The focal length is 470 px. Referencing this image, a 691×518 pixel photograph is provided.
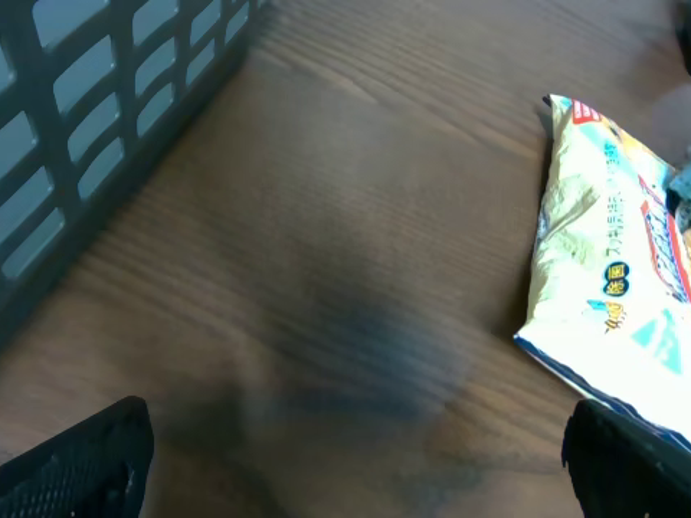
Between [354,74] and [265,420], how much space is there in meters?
0.223

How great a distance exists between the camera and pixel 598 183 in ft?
0.816

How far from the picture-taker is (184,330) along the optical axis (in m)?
0.200

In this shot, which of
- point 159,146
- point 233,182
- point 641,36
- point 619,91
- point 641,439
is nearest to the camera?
point 641,439

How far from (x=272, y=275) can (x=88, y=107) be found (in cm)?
10.5

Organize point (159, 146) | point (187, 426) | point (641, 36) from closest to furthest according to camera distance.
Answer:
point (187, 426)
point (159, 146)
point (641, 36)

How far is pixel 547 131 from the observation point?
32.5 centimetres

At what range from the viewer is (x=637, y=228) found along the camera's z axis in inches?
9.09

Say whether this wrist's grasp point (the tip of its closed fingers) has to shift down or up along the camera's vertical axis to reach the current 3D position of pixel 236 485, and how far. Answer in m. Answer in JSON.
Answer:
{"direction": "down", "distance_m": 0.052}

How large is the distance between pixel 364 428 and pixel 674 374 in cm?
13.6

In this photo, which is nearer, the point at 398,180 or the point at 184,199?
the point at 184,199

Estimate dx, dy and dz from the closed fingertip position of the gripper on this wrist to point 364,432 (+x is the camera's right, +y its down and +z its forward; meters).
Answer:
(0.007, 0.039, 0.101)

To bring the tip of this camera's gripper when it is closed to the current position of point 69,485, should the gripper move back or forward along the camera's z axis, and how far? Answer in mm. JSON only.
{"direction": "back", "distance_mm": 24}

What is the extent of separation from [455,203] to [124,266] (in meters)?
0.177

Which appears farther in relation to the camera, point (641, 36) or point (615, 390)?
point (641, 36)

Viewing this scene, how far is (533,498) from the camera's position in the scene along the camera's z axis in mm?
199

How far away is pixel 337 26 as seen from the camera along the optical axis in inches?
12.84

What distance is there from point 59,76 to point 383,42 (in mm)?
253

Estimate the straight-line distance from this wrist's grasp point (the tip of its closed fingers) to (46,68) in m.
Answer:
0.113

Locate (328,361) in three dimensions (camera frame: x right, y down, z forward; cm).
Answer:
(-0.7, 4.6, 20.7)

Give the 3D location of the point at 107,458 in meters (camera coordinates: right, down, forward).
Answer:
(-0.041, 0.034, 0.081)

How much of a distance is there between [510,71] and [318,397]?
0.286 metres

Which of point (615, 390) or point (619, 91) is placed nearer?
point (615, 390)

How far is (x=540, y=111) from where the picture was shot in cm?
33.5

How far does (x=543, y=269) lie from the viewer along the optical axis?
226 millimetres

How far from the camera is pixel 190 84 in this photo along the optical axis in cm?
21.1

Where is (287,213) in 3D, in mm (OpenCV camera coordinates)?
(-30, -23, 240)
